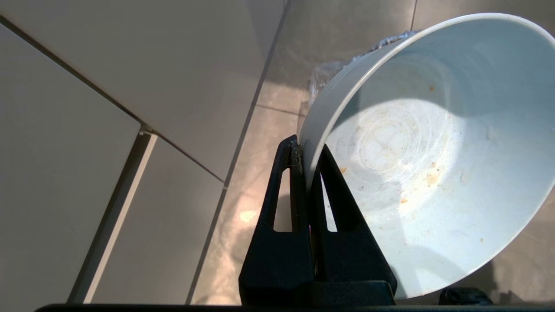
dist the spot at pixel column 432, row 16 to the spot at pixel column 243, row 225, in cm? 79.2
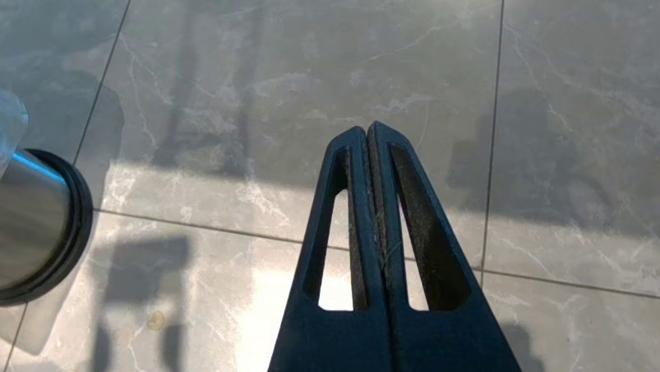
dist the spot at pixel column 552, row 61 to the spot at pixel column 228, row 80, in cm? 46.9
